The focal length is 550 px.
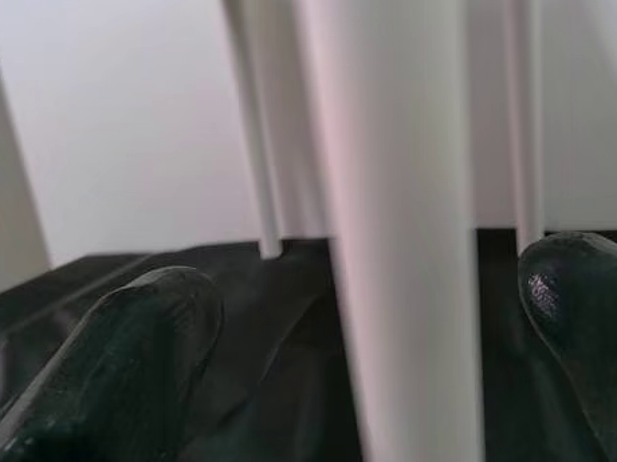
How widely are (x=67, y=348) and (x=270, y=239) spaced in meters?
0.630

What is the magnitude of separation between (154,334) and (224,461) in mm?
229

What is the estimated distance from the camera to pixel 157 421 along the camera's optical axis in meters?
0.071

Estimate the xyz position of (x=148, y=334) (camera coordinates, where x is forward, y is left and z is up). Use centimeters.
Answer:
(7.3, 2.1, -1.4)

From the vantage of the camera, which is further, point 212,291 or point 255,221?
point 255,221

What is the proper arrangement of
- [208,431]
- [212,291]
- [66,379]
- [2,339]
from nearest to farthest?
[66,379] < [212,291] < [208,431] < [2,339]

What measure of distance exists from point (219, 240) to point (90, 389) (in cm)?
69.5

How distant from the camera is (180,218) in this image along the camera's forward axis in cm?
76.8

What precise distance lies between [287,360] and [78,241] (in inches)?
22.23

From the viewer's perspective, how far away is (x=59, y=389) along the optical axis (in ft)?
0.206

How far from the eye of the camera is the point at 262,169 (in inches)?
26.63

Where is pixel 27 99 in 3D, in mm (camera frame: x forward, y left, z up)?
(805, 413, 193)

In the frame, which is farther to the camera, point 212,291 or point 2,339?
point 2,339

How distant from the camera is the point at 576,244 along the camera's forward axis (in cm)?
9.3

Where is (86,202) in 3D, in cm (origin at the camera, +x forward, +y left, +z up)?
(81.8, 33.1, 4.2)

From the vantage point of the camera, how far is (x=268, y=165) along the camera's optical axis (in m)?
0.699

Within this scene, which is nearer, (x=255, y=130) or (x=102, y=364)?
(x=102, y=364)

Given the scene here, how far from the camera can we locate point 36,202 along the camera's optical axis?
2.784ft

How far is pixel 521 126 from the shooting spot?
1.645 ft

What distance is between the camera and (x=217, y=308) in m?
0.102

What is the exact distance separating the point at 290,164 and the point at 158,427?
2.060 feet

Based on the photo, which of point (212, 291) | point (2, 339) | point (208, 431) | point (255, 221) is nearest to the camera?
point (212, 291)
